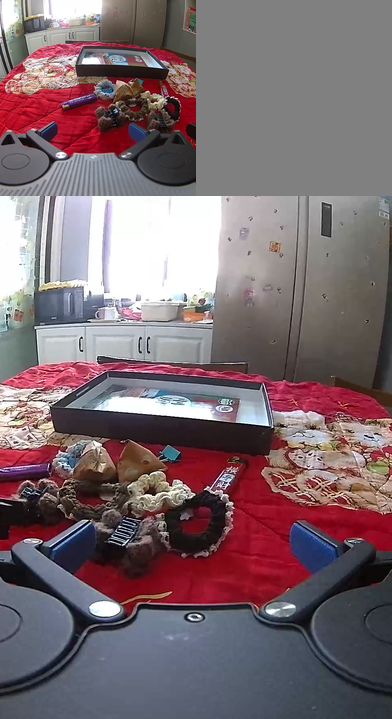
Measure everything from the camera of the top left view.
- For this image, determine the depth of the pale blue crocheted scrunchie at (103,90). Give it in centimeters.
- 28.2cm
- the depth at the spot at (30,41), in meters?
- 1.594m
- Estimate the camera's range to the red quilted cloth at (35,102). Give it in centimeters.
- 25.2cm
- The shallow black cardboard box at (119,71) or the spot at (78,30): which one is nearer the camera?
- the shallow black cardboard box at (119,71)
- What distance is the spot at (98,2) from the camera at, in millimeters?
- 1534mm
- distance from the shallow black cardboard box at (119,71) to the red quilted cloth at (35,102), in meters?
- 0.259m
